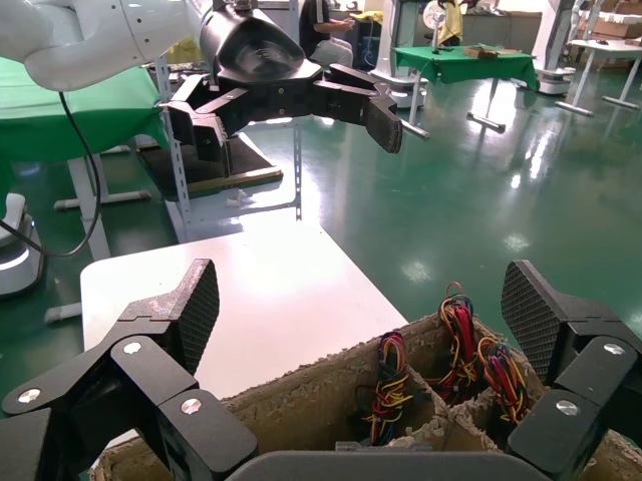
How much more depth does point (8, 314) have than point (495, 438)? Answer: around 132 cm
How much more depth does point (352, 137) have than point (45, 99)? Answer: around 232 cm
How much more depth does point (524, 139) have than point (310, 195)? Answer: around 80 cm
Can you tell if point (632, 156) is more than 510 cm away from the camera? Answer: no
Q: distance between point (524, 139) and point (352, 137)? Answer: around 143 cm
